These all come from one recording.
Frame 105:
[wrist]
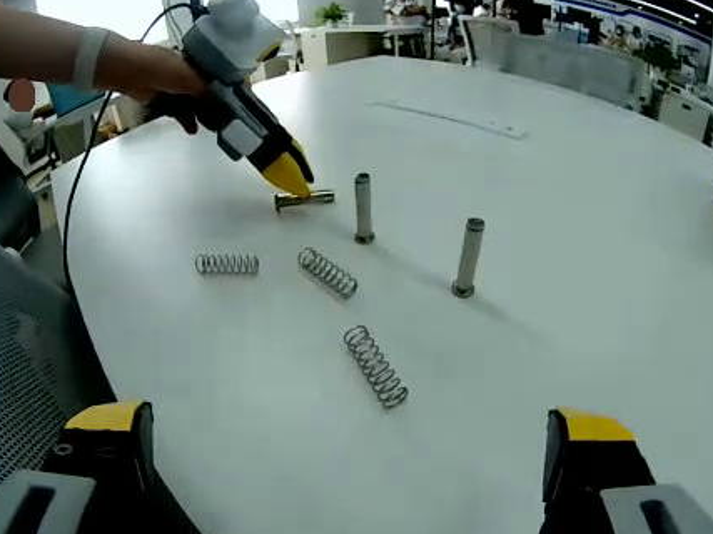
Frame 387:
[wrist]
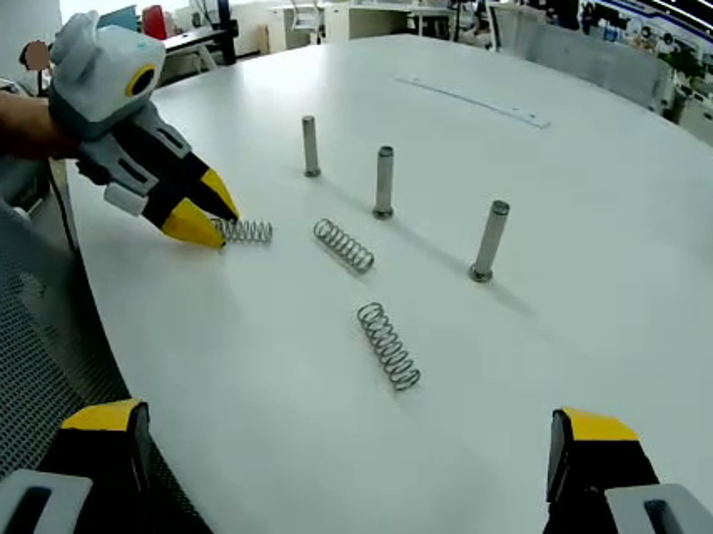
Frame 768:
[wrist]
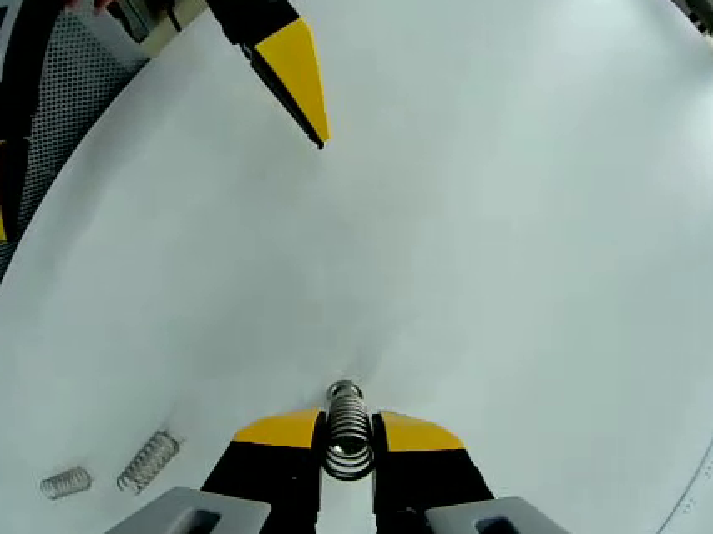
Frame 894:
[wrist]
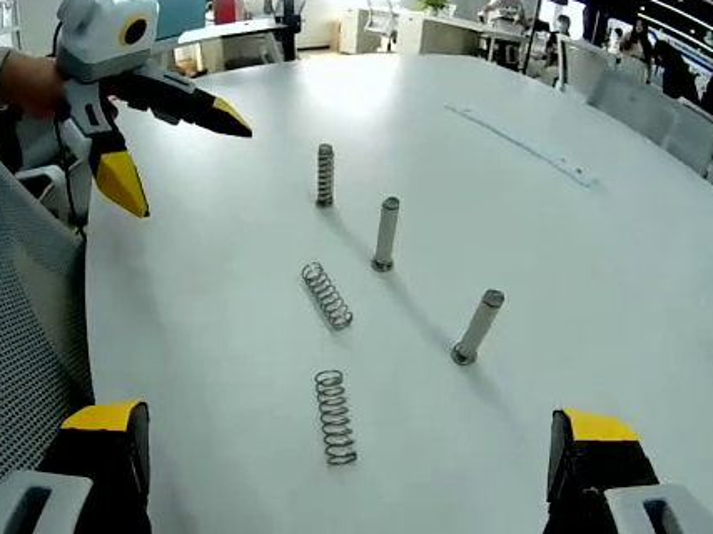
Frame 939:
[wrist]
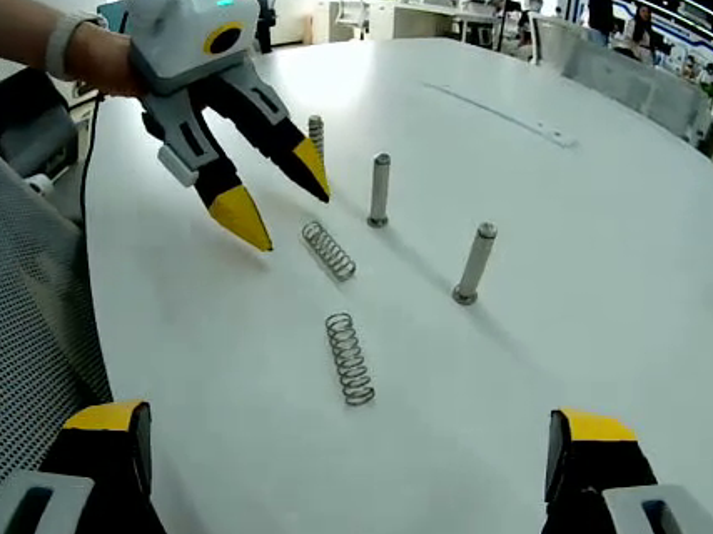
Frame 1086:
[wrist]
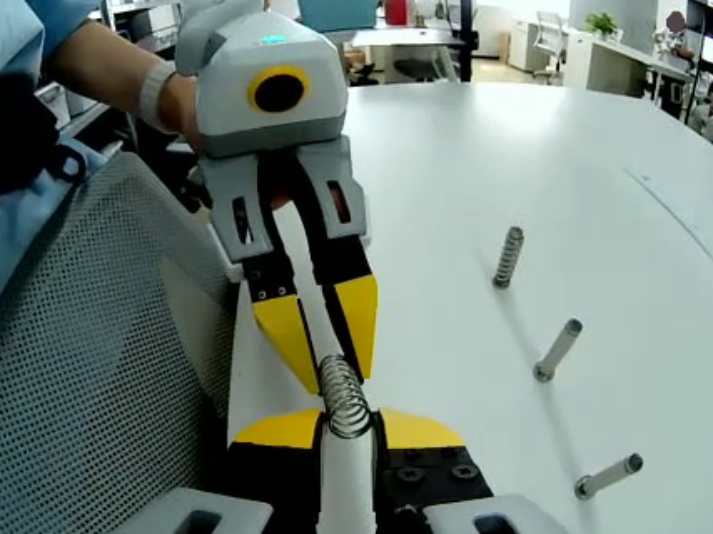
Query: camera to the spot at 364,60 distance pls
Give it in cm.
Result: 358 centimeters
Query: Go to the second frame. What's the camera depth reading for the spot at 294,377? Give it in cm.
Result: 18 centimeters
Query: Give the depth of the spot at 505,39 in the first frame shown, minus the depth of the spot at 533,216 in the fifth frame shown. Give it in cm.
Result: 63 centimeters
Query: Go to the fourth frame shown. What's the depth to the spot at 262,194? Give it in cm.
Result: 33 centimeters
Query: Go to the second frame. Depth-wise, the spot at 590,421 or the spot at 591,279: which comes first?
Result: The spot at 590,421
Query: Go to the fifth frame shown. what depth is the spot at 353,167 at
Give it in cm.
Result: 34 centimeters
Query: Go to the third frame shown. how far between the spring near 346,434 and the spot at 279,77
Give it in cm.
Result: 11 centimeters
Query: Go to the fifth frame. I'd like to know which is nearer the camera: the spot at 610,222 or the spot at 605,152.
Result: The spot at 610,222
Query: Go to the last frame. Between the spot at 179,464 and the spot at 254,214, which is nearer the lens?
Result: The spot at 254,214
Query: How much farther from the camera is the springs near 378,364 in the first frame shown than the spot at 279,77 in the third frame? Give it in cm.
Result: 9 centimeters
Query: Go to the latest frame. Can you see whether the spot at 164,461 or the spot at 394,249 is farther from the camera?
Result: The spot at 394,249
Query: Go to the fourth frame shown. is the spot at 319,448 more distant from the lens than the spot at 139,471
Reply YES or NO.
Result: YES
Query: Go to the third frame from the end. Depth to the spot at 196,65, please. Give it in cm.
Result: 317 centimeters
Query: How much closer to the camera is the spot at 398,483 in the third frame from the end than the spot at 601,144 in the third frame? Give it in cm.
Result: 3 centimeters
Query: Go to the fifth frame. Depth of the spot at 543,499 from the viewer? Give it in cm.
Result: 13 centimeters
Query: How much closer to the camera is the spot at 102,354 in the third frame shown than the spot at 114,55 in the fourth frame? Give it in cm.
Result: 3 centimeters
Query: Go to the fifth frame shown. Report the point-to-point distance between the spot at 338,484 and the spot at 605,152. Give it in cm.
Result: 56 centimeters
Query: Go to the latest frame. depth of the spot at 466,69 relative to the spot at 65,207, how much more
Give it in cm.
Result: 70 centimeters
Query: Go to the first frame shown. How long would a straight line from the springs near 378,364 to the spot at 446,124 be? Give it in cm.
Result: 44 centimeters
